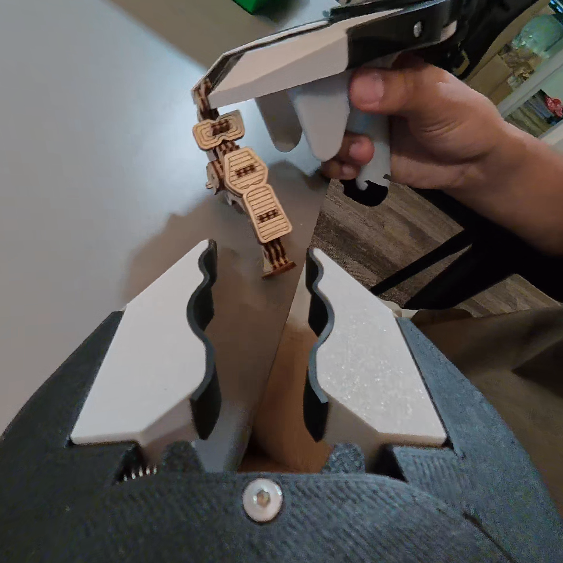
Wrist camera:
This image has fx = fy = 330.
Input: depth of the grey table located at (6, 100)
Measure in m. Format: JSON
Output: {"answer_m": 0.153}
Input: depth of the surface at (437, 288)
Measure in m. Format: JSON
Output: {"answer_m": 0.415}
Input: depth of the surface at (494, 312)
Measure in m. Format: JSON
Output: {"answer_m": 1.755}
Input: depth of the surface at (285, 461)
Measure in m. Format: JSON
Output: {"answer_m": 0.150}
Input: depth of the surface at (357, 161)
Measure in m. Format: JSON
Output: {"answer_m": 0.209}
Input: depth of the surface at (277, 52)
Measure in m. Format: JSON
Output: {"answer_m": 0.138}
